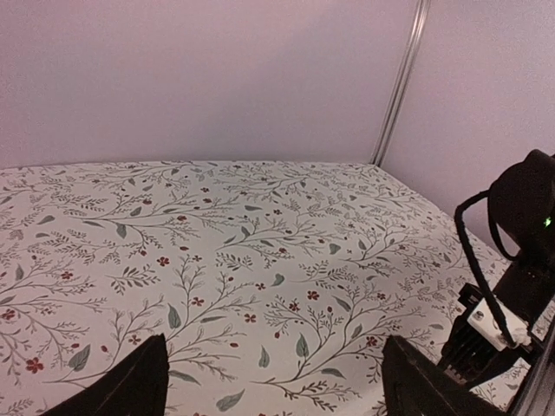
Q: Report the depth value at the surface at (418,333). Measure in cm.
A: The depth is 33.2 cm.
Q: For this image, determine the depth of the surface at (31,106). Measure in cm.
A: Roughly 42.2 cm from the viewpoint.
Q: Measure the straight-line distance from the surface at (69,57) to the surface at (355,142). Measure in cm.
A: ~80.1 cm
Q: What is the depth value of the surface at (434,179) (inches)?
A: That's 31.5 in.
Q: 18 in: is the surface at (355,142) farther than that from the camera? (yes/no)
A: Yes.
